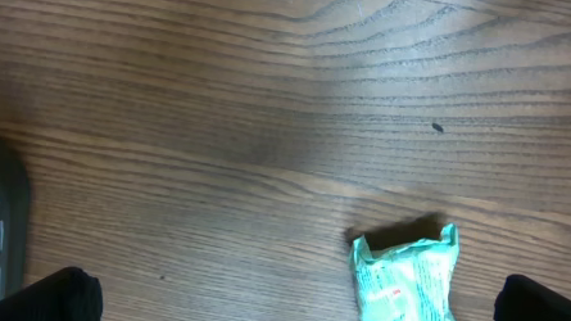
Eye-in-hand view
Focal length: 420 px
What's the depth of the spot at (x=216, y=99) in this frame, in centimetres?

27.0

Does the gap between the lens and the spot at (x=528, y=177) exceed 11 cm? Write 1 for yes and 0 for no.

1

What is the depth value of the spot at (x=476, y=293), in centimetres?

30.3

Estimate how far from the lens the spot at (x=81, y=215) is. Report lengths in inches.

11.6

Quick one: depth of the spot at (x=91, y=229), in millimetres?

298

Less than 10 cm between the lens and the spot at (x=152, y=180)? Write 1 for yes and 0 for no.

0

